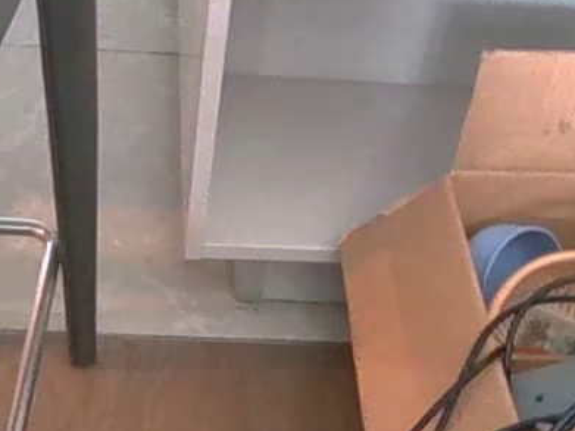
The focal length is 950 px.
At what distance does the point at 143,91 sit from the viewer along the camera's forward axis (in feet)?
4.303

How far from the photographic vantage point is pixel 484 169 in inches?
34.83

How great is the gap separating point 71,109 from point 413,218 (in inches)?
12.45

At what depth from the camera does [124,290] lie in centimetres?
101.2

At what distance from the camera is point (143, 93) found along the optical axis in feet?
4.303

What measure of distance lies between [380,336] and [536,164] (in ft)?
0.749

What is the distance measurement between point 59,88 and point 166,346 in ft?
1.019

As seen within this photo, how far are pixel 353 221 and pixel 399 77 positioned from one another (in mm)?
294

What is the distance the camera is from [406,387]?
72.8 centimetres

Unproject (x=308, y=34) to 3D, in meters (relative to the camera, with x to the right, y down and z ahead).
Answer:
(0.020, -0.208, 1.135)

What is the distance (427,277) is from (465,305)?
0.056 m

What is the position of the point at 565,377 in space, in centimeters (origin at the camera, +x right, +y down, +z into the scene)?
(20.3, 12.1, 71.4)

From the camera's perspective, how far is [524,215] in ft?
3.018

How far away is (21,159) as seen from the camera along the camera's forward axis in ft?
3.811

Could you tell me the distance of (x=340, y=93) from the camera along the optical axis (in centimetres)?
114.2

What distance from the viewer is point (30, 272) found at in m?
1.007

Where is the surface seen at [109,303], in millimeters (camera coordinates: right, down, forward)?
(-191, 94, 993)
